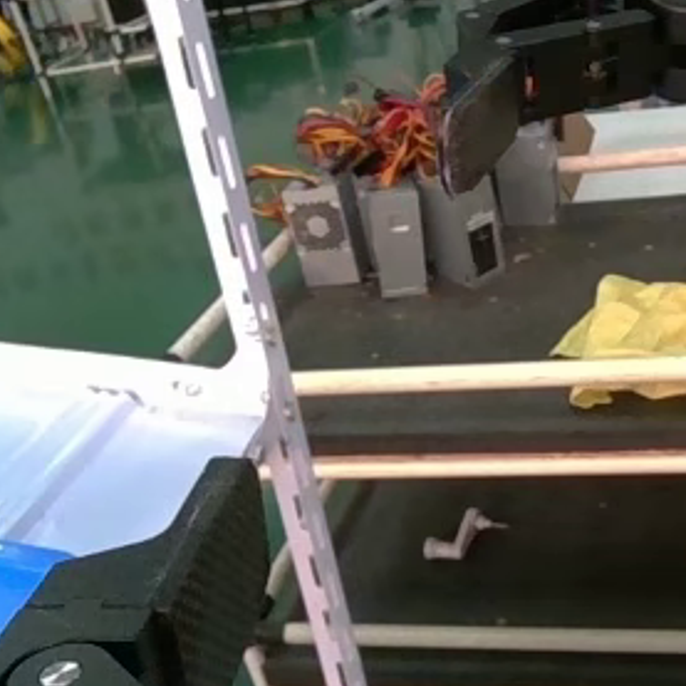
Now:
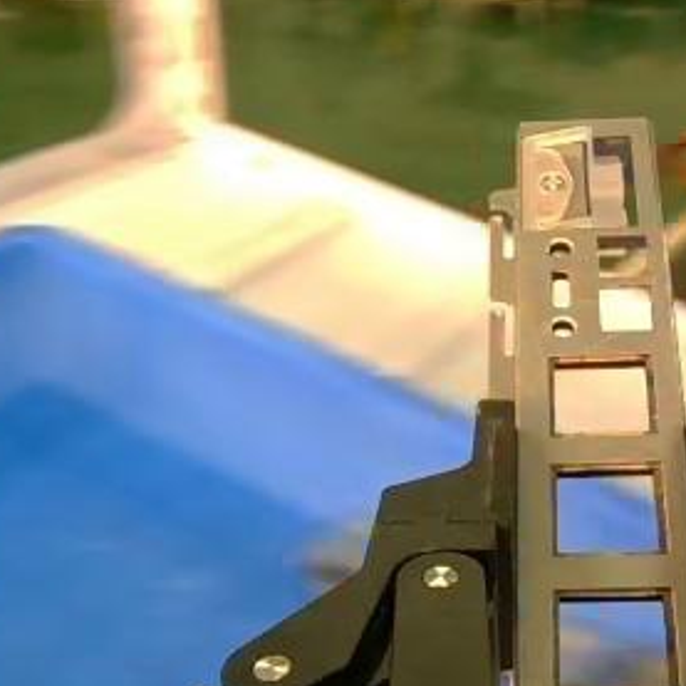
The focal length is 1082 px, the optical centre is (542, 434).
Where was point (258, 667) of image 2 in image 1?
on the gripper
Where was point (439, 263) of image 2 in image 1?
out of view
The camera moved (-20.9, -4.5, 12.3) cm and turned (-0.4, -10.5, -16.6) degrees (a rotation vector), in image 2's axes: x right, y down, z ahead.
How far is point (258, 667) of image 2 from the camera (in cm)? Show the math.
Same point in image 1: it moves with the camera, so can't triangulate
Depth: about 10.8 cm
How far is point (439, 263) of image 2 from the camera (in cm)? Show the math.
Same point in image 1: out of view, so can't triangulate
Depth: about 62.5 cm
